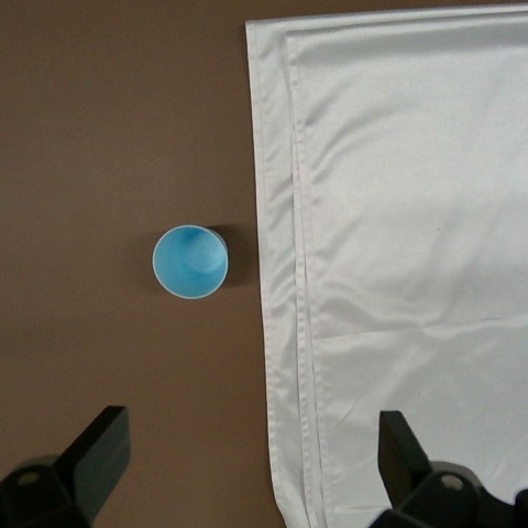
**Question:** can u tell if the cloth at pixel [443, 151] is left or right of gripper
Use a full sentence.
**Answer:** To reach the cloth at pixel [443, 151], the hand has to go right.

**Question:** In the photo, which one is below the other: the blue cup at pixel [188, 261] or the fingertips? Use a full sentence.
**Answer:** The fingertips appear below the blue cup at pixel [188, 261] in the photo.

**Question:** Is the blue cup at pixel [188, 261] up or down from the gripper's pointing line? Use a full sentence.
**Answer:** To aim directly at the blue cup at pixel [188, 261], the end effector must shift, in its own frame, up.

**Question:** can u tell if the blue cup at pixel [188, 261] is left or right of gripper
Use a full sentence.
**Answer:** To reach the blue cup at pixel [188, 261], the hand has to go left.

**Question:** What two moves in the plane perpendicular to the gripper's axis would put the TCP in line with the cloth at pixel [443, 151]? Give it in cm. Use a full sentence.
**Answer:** In the tool frame, pointing the fingers straight at the cloth at pixel [443, 151] calls for a shift of 19.9cm to the right and 17.0cm up.

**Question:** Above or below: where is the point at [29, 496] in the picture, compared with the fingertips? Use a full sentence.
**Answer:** The point at [29, 496] appears below the fingertips in the picture.

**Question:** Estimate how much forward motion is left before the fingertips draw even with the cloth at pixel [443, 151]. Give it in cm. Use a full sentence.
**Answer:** Along where the gripper points, the separation between its tips and the cloth at pixel [443, 151] is 34.8cm.

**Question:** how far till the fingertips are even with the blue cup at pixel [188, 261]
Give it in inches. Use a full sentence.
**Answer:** For the fingertips to be even with the blue cup at pixel [188, 261], the arm must advance 14.1in.

